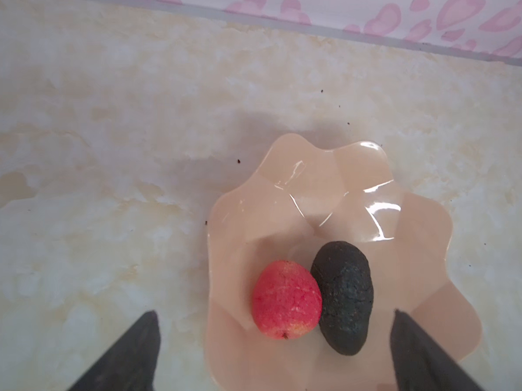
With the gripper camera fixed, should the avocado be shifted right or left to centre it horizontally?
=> left
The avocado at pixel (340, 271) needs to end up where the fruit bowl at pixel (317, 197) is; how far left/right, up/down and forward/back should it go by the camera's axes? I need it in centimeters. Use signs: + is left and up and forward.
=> [1.0, 5.2, 6.5]
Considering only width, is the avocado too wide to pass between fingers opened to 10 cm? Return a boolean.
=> false
